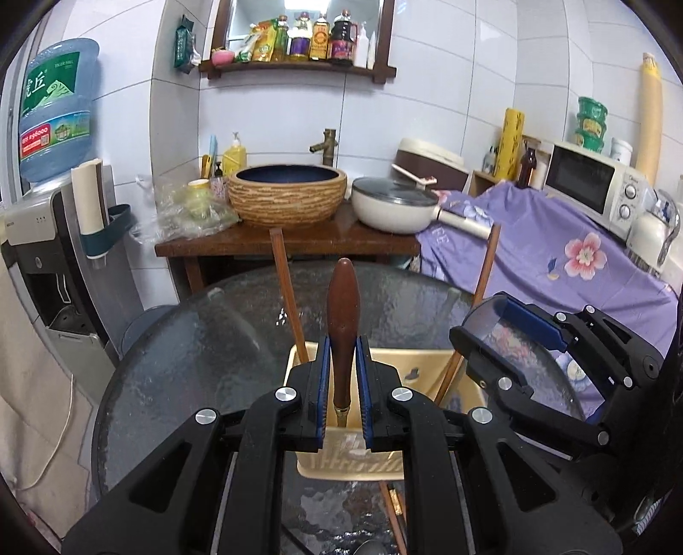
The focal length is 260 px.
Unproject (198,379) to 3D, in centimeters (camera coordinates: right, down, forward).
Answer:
(-20.1, 14.7, 30.9)

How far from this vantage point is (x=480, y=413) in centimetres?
6.5

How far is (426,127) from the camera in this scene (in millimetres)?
994

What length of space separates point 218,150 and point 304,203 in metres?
0.563

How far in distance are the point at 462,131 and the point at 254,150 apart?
946 millimetres

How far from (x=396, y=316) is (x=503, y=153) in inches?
39.98

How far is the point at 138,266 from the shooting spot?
2.278 ft

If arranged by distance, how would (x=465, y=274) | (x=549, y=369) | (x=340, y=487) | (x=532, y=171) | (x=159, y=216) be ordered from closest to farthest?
1. (x=340, y=487)
2. (x=549, y=369)
3. (x=159, y=216)
4. (x=465, y=274)
5. (x=532, y=171)

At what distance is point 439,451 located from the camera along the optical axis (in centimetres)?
5.3

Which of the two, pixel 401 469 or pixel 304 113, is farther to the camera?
pixel 304 113

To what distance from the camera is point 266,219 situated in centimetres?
70.1

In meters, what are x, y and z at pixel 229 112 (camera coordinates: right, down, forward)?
(-0.446, -0.649, 0.830)

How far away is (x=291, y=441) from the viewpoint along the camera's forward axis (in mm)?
66

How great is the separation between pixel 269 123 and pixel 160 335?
885 millimetres

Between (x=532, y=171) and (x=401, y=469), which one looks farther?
(x=532, y=171)

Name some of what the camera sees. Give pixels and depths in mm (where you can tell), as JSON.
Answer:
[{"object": "brown wooden-handled utensil", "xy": [342, 325], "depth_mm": 114}, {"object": "dark glass table", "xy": [192, 363]}, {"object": "yellow holder", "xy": [421, 366], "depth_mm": 203}]

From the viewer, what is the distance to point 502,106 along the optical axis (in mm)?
947

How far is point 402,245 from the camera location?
2.469 feet
